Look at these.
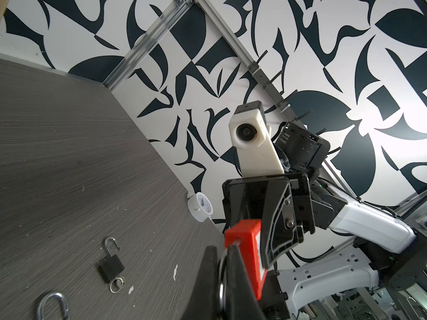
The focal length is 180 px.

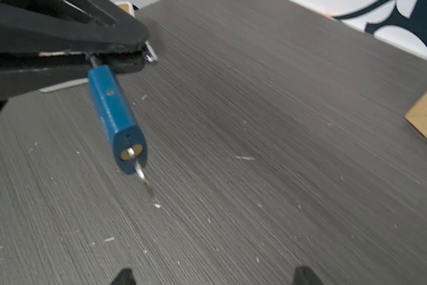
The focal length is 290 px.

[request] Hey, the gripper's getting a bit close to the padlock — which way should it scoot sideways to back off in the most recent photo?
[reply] Right
